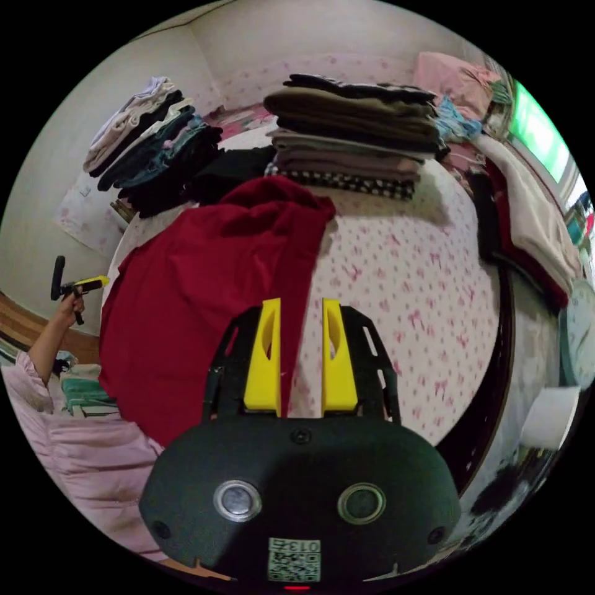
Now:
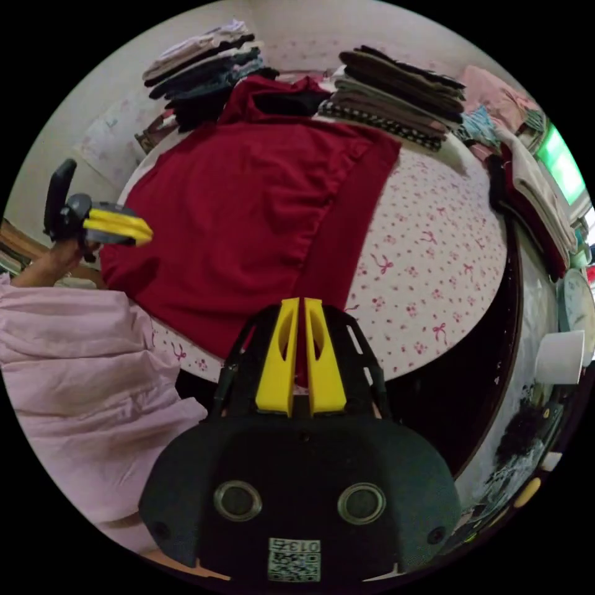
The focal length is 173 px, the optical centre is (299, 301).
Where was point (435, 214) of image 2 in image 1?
[404, 329]
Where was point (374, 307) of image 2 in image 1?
hidden
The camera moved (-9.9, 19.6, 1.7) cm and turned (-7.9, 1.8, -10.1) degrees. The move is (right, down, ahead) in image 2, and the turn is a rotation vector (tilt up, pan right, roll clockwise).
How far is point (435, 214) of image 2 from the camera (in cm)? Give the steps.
Match in image 1: (404, 329)
Lens distortion: too large to triangulate
Depth ~ 23.7 cm
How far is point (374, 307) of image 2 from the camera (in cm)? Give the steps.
Match in image 1: hidden, so can't triangulate
Depth ~ 21.3 cm
